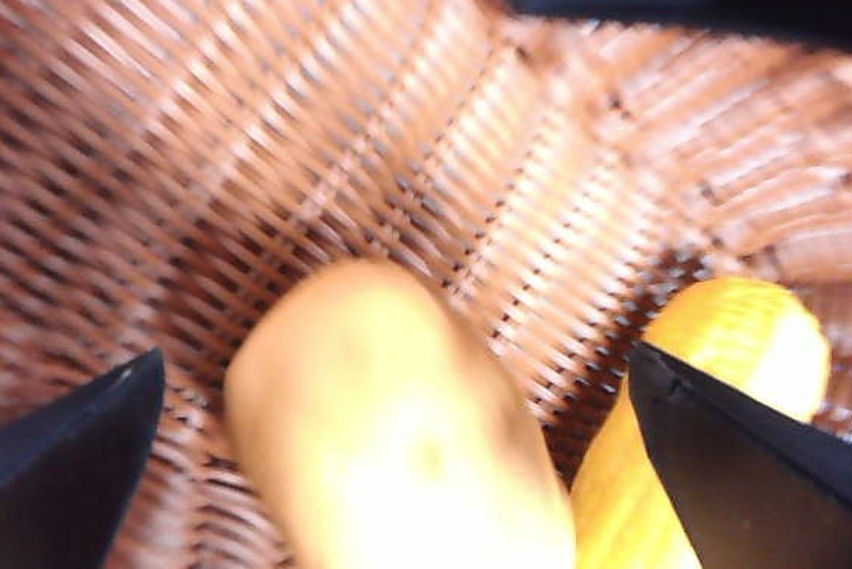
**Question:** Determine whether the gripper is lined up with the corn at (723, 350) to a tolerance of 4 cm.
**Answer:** No.

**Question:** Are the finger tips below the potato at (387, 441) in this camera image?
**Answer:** No.

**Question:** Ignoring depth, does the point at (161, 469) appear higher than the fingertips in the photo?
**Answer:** No.

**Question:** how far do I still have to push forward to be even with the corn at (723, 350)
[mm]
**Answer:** 46

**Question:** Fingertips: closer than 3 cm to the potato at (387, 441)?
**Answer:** Yes.

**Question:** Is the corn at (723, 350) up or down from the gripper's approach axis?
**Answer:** down

